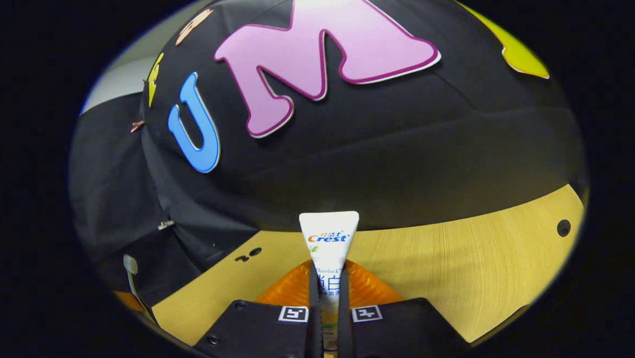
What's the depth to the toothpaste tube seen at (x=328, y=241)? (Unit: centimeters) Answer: 12.1
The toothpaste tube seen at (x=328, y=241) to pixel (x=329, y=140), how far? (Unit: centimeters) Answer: 19.5
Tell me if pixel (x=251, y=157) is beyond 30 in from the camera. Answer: no
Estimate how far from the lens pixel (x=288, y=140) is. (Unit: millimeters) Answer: 304
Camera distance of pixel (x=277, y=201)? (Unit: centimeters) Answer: 43.4
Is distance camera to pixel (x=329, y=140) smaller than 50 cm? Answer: yes
